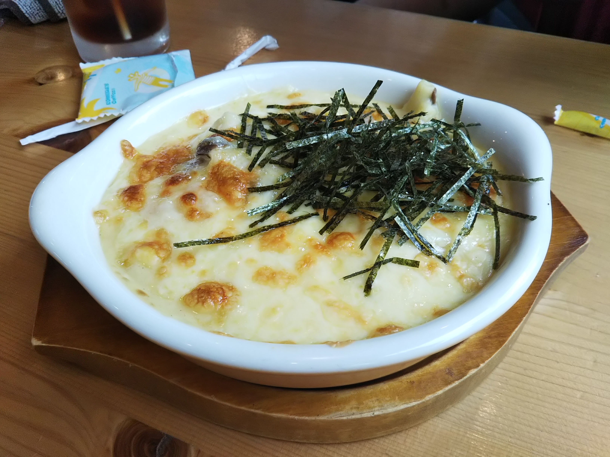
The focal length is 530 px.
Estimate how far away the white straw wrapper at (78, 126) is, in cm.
34.3
